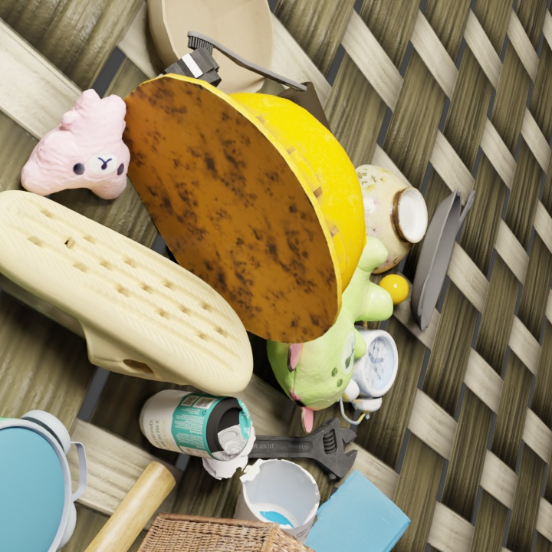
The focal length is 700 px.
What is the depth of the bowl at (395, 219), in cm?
91.1
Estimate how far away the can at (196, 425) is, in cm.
62.9
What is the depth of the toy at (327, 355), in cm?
77.6
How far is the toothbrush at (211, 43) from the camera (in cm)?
68.8
